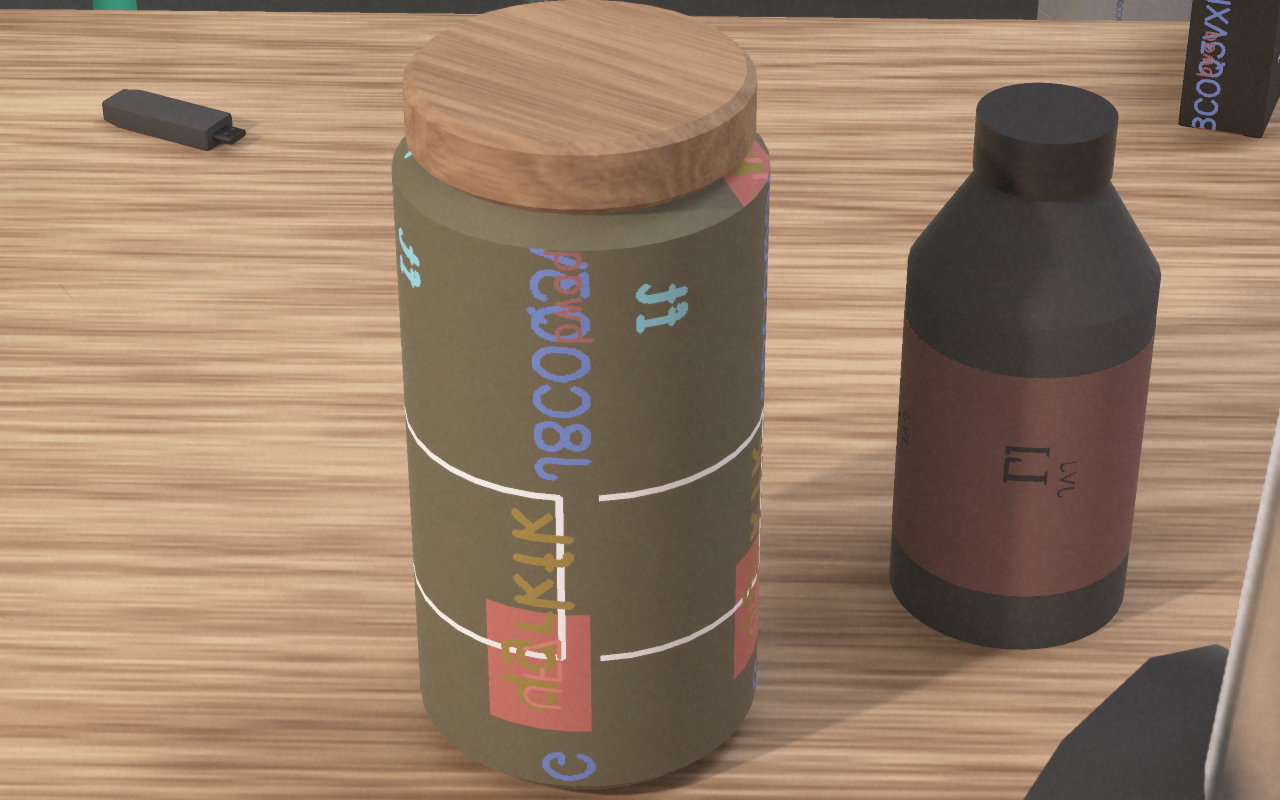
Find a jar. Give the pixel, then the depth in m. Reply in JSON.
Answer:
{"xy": [584, 385], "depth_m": 0.506}

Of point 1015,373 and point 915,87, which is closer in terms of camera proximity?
point 1015,373

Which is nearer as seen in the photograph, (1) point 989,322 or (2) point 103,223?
(1) point 989,322

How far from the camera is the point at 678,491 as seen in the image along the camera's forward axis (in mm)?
525

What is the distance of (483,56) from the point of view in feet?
1.691

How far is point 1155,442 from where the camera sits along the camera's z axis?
2.236ft

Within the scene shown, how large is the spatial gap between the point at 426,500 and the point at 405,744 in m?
0.066

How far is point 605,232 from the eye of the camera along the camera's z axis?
19.36 inches

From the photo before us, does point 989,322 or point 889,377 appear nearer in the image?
point 989,322

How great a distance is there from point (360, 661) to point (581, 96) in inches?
6.46

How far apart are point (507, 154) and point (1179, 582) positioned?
22.6 cm

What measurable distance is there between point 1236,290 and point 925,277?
0.201 meters

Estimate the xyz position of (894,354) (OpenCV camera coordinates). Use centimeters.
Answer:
(6.8, -1.2, 71.9)

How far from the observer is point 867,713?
588 mm

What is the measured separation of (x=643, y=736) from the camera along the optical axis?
55.3 cm

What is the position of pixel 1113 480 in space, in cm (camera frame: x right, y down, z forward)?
(10.5, 1.8, 59.1)

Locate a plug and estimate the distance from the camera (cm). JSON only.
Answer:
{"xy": [170, 119], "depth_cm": 82.4}

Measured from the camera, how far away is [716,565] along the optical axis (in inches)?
21.35

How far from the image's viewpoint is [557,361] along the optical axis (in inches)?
19.82
